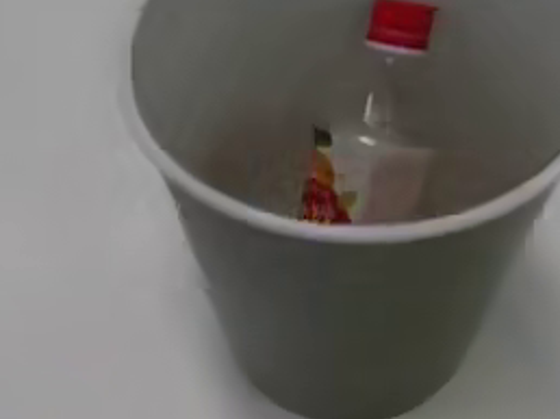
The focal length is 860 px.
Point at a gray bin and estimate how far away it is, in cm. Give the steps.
Pixel: (346, 333)
Edge pixels: (140, 15), (522, 242)
Apparent size = sqrt((522 - 140)^2 + (242 - 15)^2) = 444 px
Real size: about 19.2 cm
Distance = focal length * real size / apparent size = 860 * 19.2 / 444 = 37.2 cm
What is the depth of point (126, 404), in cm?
53.3
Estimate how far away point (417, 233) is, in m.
0.310
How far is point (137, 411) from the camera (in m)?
0.530
